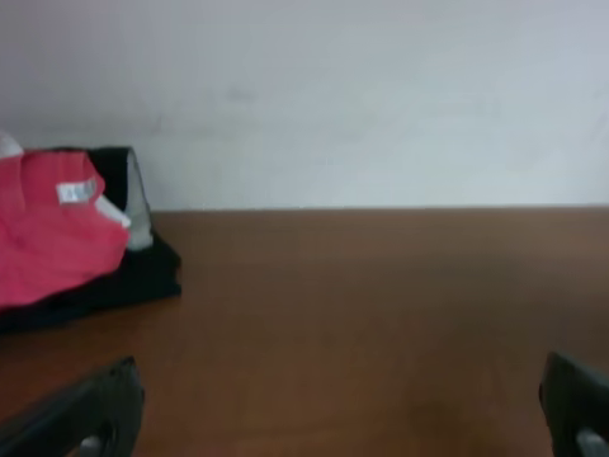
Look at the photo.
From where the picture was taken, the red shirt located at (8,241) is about 14.6 inches away.
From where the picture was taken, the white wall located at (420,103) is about 23.0 inches away.
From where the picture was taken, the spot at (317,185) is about 24.9 inches away.
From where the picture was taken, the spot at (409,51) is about 21.8 inches away.
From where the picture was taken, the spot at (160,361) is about 14.3 inches away.
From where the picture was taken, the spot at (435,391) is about 12.7 inches away.
